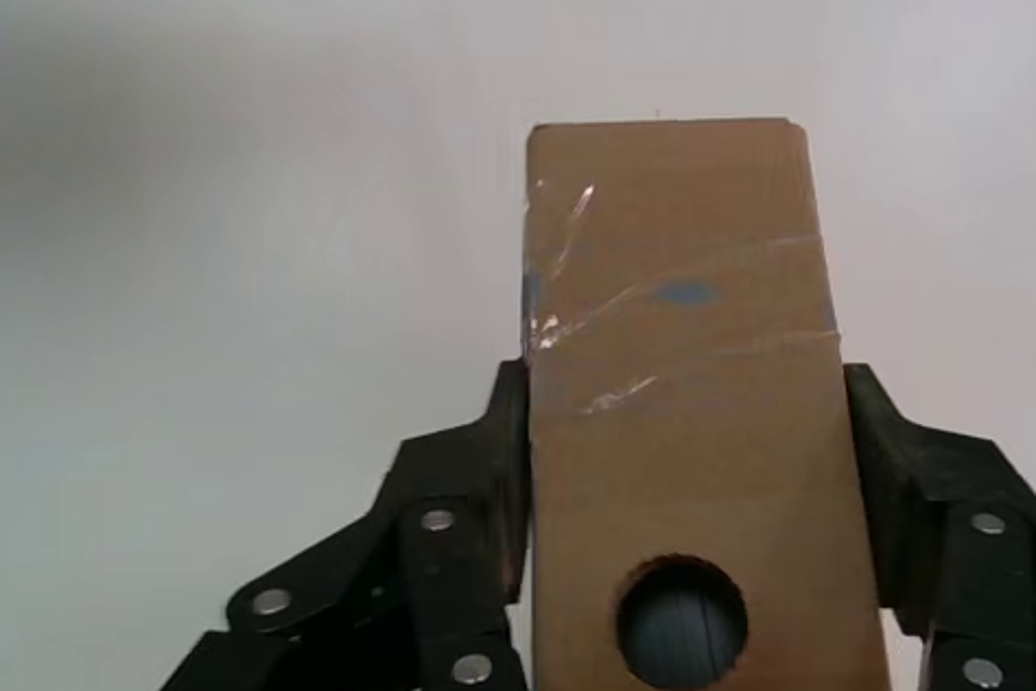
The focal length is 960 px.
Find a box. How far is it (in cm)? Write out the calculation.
Position in the image: (685, 399)
Endpoints: (535, 481), (854, 473)
Size in the image = √((854 − 535)² + (481 − 473)²) = 319 px
Real size ≈ 4.8 cm
Depth = focal length × real size ÷ size in the image = 960 × 4.8 ÷ 319 = 14.4 cm
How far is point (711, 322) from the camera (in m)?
0.15
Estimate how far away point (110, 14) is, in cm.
46.8
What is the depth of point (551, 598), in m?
0.14
